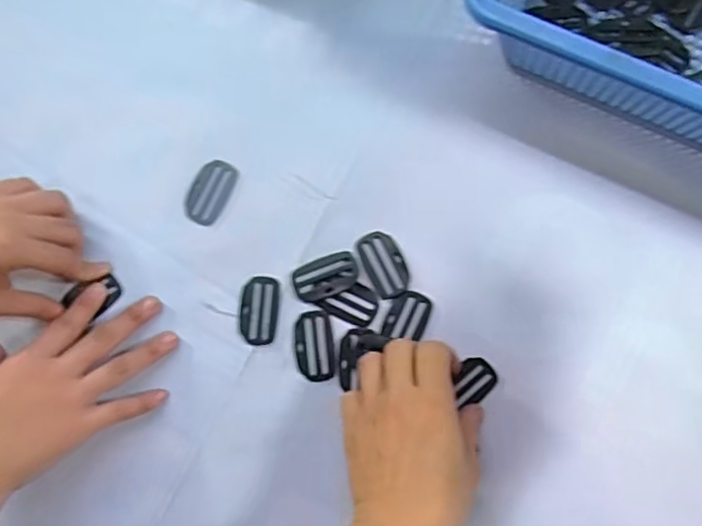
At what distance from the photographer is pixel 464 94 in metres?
0.423

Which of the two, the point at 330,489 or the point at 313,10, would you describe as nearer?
the point at 330,489

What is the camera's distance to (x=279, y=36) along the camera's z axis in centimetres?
45.3

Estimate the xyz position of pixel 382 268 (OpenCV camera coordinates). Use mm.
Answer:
(22, 4, 421)

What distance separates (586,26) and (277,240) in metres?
0.259

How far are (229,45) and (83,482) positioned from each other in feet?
1.056

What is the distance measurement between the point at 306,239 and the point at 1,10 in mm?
297

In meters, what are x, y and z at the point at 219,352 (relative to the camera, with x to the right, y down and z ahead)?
(-0.090, 0.061, 0.430)

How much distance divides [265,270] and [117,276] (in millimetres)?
107

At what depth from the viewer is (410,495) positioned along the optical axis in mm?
319

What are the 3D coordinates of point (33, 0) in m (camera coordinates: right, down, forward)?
(-0.239, -0.198, 0.481)

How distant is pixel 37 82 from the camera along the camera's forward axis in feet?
1.554

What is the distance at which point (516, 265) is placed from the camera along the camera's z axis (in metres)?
0.408

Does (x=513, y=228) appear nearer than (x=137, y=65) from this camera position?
Yes

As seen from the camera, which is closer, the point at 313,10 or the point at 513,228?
the point at 513,228

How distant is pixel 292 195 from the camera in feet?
1.435

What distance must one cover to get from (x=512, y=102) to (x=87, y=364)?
32.5 centimetres

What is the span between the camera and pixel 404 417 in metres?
0.339

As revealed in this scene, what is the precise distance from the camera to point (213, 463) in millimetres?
419

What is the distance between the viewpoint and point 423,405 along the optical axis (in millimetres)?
343

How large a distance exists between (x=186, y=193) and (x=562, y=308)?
274mm
